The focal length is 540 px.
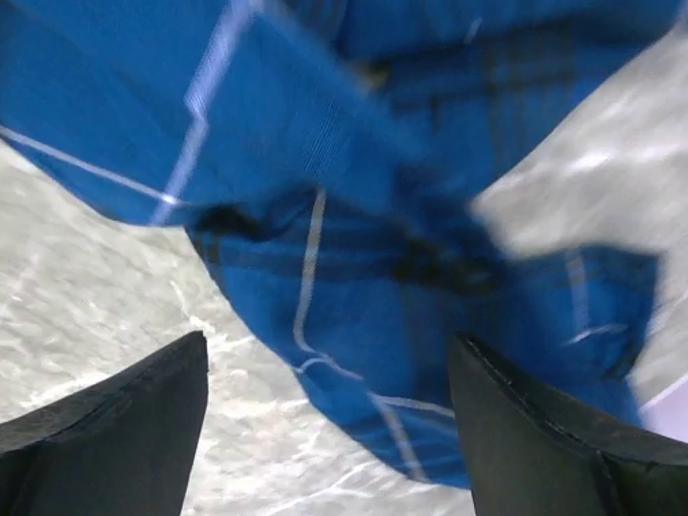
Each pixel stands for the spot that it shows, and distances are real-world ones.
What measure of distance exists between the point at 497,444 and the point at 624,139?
202mm

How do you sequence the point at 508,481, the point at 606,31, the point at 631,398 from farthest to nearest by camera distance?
the point at 631,398, the point at 606,31, the point at 508,481

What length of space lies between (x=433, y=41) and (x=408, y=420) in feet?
0.48

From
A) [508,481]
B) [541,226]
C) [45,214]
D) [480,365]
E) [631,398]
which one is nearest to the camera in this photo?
[508,481]

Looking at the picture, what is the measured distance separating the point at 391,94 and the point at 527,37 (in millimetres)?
54

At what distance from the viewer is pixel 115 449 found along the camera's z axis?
0.296 feet

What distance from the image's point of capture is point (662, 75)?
9.42 inches

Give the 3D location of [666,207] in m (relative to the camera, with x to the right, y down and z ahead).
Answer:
(0.162, -0.025, 0.267)

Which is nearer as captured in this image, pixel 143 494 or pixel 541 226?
pixel 143 494

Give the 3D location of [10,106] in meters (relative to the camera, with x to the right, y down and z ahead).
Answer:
(-0.083, -0.038, 0.134)

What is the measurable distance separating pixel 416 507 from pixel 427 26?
285 millimetres

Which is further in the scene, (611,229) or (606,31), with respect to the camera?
(611,229)

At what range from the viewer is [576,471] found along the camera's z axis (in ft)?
0.21

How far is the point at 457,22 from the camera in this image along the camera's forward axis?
0.572 ft

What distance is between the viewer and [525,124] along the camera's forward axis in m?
0.21

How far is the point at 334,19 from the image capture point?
167 mm

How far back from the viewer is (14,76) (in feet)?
0.42

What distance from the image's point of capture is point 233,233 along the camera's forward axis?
188mm

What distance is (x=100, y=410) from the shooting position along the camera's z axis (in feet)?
0.30

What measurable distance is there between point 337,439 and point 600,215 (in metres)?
0.19

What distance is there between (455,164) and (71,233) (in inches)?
6.68

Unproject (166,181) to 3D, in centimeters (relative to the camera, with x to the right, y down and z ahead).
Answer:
(-5.0, -2.1, 15.1)
